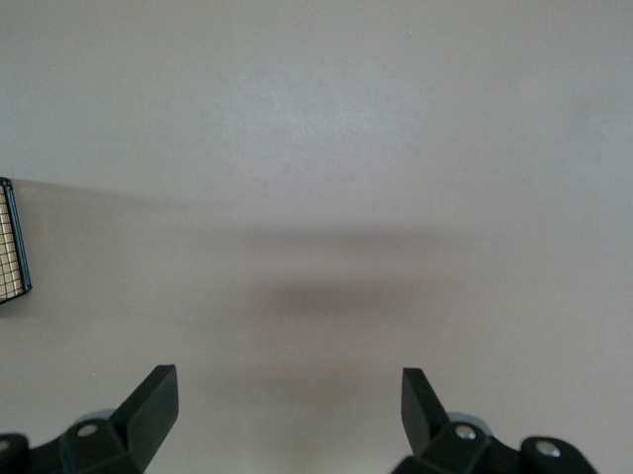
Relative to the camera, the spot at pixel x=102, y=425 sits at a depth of 11.0 cm.
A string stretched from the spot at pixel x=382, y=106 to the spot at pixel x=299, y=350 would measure 35.1 cm.
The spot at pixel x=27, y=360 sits 54.9 cm from the camera.
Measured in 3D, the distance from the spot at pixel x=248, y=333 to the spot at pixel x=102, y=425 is 44.1 cm.
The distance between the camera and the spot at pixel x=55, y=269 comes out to 52.5 cm.
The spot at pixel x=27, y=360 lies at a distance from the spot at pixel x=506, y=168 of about 72.4 cm.
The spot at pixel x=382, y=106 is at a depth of 48.7 cm.
